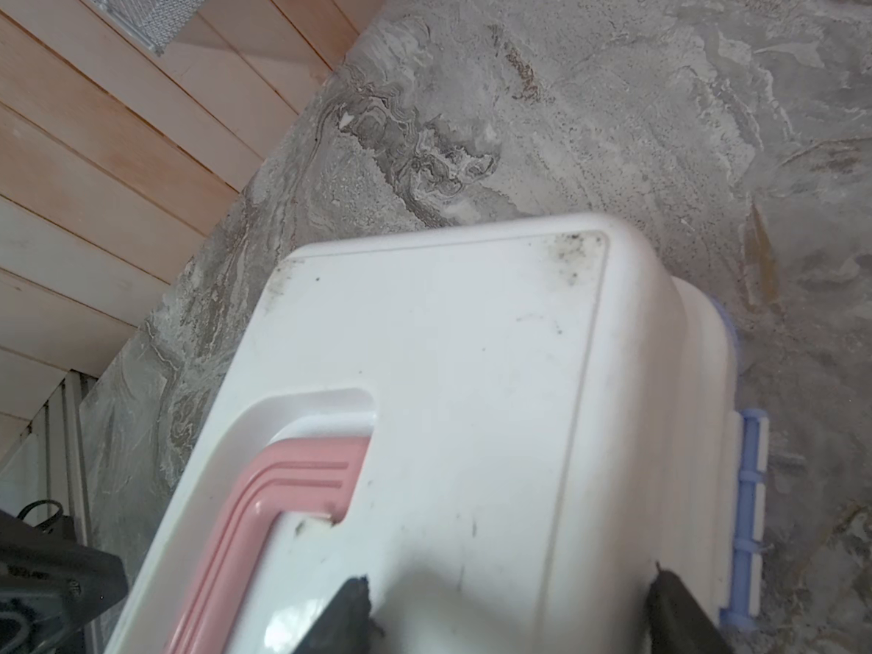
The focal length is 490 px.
How far forward, along the gripper's axis, is the pink handle from the tips of the jaws? Answer: 3.6 cm
Must the jaws be moved left so they line up with the pink handle? Answer: yep
